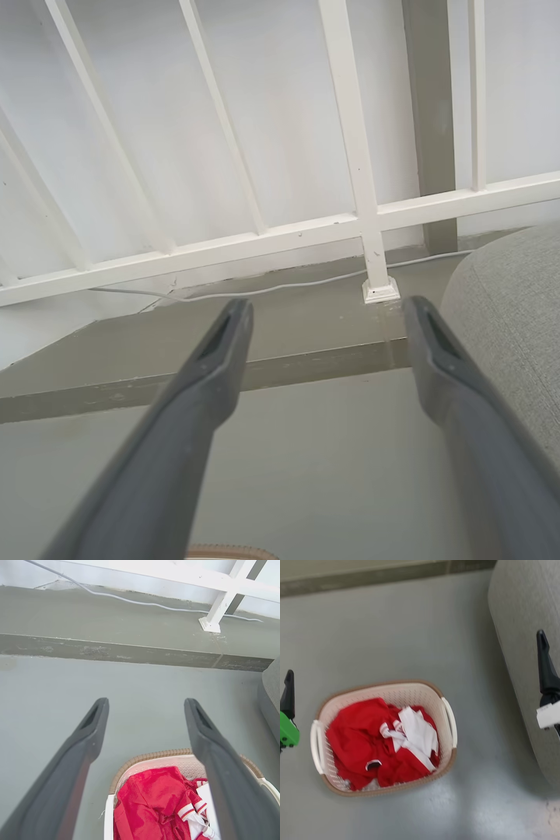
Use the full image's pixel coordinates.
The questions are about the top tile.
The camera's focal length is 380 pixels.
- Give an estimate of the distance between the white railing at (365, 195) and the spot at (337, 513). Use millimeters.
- 492mm.
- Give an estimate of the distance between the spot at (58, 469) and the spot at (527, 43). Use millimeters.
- 1183mm.
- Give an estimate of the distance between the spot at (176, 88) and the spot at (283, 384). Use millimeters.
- 664mm.
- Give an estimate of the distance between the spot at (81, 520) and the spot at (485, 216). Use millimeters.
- 958mm.
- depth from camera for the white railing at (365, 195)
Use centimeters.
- 66cm.
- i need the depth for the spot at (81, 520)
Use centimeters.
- 6cm.
